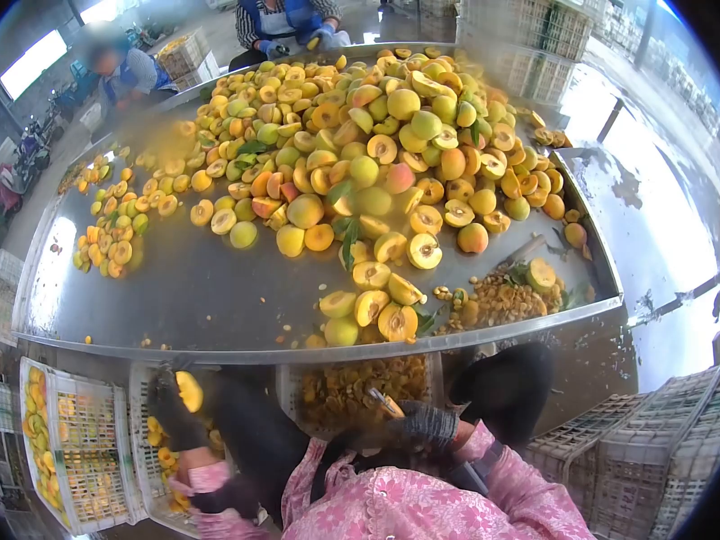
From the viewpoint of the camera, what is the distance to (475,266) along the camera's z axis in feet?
1.616

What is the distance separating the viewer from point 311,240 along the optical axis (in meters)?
0.504

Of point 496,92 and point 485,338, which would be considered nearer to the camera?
point 485,338

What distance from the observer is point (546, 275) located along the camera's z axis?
1.384ft

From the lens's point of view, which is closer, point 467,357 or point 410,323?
point 410,323

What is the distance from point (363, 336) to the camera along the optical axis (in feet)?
1.473

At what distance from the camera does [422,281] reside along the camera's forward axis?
48.7 cm

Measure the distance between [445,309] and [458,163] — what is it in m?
0.276

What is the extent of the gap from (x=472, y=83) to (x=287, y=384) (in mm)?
853

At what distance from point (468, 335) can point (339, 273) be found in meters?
0.247

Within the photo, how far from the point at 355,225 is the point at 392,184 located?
9.9 cm

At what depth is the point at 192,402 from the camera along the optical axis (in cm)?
29.2

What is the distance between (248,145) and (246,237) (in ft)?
0.850

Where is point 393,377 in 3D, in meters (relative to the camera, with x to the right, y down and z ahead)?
(0.080, 0.253, 0.617)

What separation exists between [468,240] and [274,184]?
1.267 feet

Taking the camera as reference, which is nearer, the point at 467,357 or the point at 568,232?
the point at 568,232

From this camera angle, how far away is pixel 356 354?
389mm

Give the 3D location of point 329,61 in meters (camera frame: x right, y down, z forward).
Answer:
(-0.108, -0.851, 0.895)

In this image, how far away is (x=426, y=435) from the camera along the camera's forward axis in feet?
1.065

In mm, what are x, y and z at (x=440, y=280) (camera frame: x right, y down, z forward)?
(144, 19, 485)

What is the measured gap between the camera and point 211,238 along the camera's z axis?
1.904 feet

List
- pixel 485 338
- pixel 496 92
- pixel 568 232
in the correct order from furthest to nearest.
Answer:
1. pixel 496 92
2. pixel 568 232
3. pixel 485 338

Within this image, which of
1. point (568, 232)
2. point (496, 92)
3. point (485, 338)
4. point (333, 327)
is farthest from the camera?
point (496, 92)
